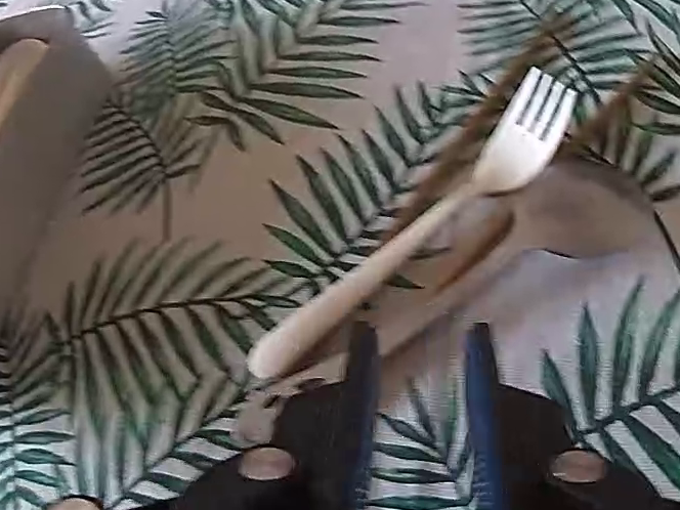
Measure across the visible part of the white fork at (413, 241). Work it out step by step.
Actual span ≈ 14.5 cm
Edge pixels: (277, 377), (569, 88)
Span in the image = √((569 - 277)² + (377 - 88)²) = 411 px
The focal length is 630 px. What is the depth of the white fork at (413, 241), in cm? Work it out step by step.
Depth = focal length × actual span / span in the image = 630 × 14.5 / 411 = 22.2 cm
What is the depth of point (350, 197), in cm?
24.6
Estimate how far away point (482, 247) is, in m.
0.219
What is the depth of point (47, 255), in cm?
26.7
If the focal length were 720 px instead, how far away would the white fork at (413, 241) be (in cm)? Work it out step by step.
Depth = focal length × actual span / span in the image = 720 × 14.5 / 411 = 25.4 cm
